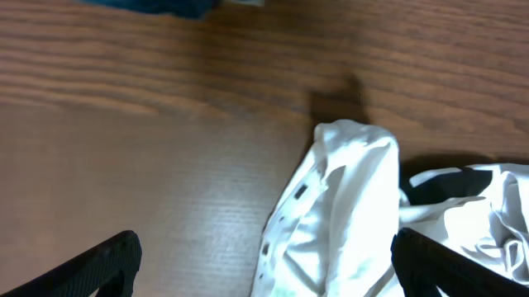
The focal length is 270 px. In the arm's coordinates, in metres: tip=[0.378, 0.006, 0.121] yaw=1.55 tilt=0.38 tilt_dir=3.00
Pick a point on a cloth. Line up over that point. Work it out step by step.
Cloth: at (344, 207)
Going straight down, the gripper lands at: (257, 176)
Gap right in the picture ≈ 0.061 m
Gap up in the picture ≈ -0.017 m
Picture right, in the arm's axes = (cos(yaw), sin(yaw)) = (cos(1.55), sin(1.55)) = (0.021, 1.000)
Picture up, in the arm's axes = (-sin(yaw), cos(yaw)) = (-1.000, 0.021)
Move = gap right × picture right + gap up × picture up = 0.061 × (0.021, 1.000) + (-0.017) × (-1.000, 0.021) = (0.018, 0.061) m
New position = tip + move = (0.378, 0.006) + (0.018, 0.061) = (0.396, 0.067) m
Length of the move = √(0.018² + 0.061²) = 0.064 m
Lined up already (within 0.02 m)? 0.064 ≥ 0.02, so no
